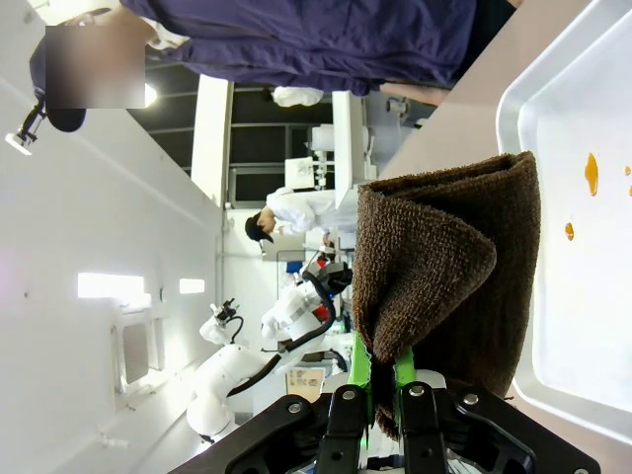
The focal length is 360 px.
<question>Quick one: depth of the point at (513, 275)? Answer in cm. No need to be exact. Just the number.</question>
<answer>11</answer>
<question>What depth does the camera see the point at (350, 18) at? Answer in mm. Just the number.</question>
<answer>489</answer>
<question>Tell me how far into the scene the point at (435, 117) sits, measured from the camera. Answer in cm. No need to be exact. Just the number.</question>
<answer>63</answer>
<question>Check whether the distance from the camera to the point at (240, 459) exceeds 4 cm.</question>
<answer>yes</answer>
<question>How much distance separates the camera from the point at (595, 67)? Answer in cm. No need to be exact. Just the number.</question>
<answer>22</answer>
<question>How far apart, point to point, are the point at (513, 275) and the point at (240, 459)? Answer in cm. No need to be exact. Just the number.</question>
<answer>11</answer>
